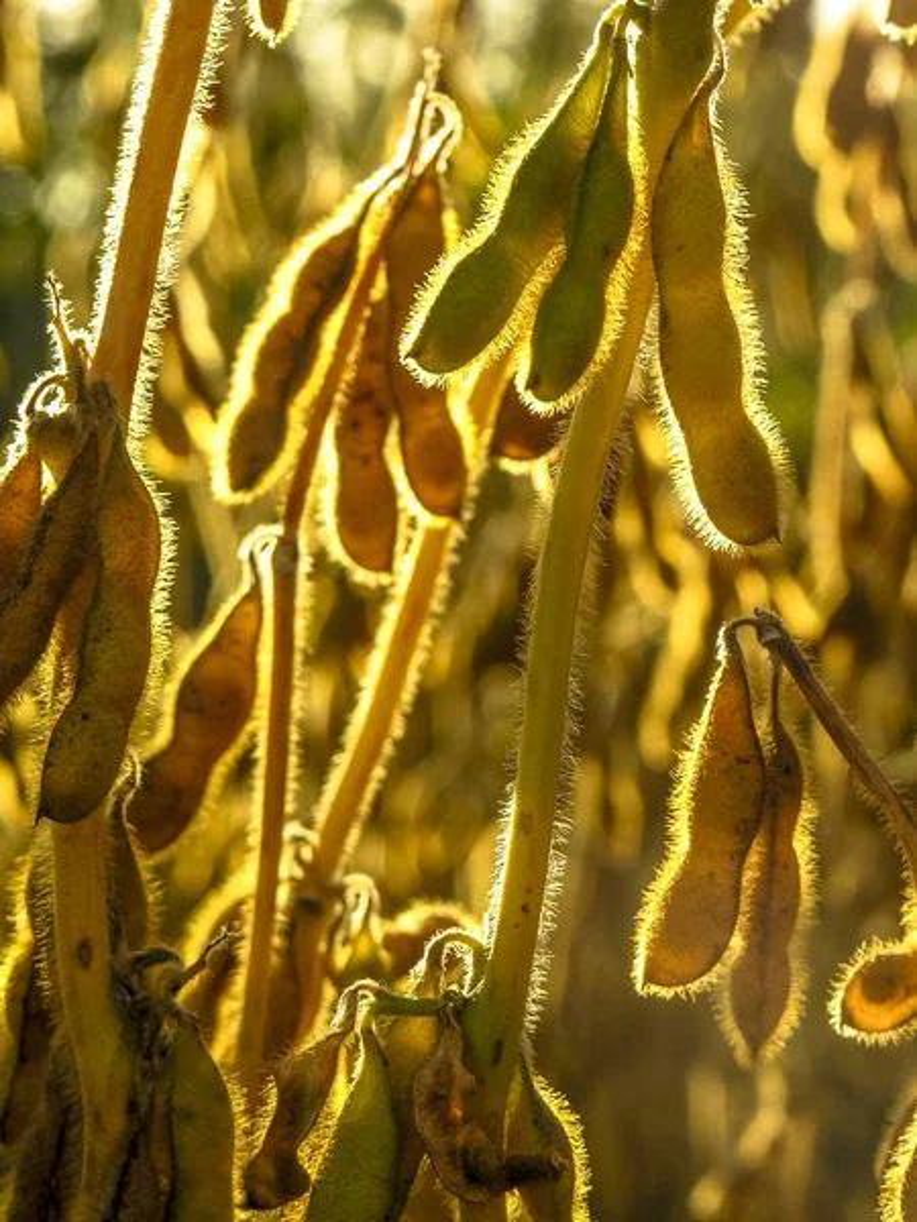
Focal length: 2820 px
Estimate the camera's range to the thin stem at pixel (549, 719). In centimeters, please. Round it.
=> 29 cm
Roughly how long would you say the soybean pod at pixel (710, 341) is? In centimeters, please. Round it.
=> 5 cm
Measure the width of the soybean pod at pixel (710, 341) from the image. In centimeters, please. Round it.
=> 1 cm
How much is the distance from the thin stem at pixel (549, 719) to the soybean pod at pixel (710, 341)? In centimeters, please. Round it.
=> 4 cm
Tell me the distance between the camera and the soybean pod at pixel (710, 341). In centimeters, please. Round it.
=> 28 cm
